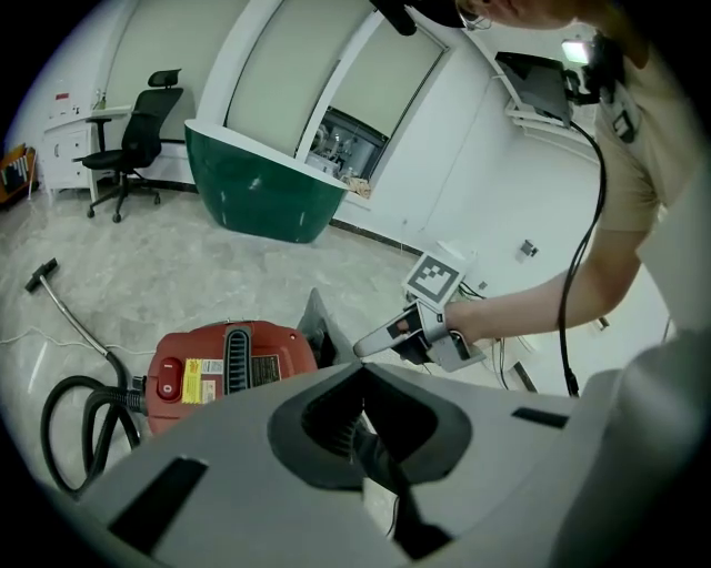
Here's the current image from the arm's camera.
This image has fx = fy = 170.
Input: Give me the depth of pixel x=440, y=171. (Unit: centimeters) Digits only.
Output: 170.2
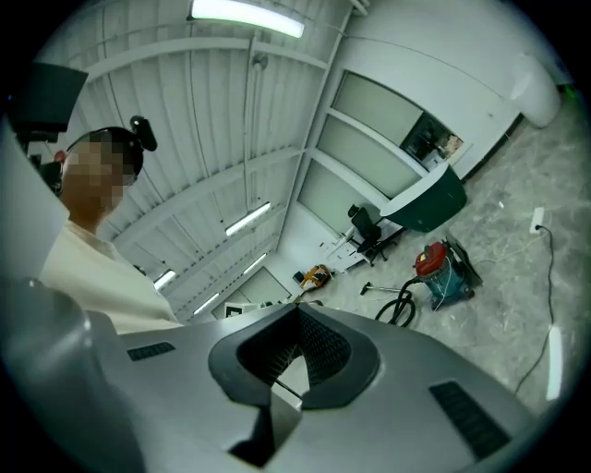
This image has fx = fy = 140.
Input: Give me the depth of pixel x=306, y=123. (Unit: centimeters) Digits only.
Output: 225.8
